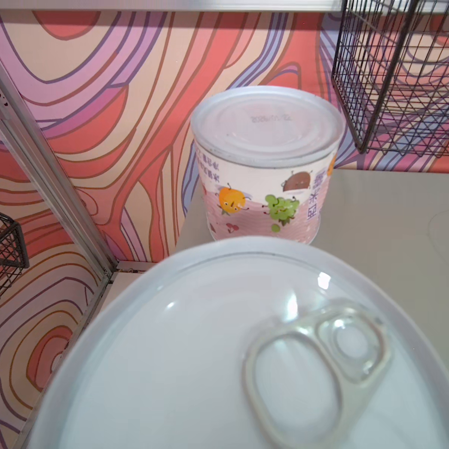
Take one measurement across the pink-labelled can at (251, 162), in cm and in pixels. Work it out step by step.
True size: about 6.4 cm
Edge pixels: (197, 160), (332, 166)
Apparent size = sqrt((332 - 197)^2 + (166 - 160)^2) = 135 px
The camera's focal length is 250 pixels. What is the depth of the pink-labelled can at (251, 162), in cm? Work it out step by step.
Depth = focal length * true size / apparent size = 250 * 6.4 / 135 = 11.9 cm
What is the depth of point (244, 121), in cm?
12.5
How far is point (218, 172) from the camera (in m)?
0.114
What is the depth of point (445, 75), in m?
0.316
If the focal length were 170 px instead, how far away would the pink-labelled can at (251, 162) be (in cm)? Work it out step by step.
Depth = focal length * true size / apparent size = 170 * 6.4 / 135 = 8.1 cm
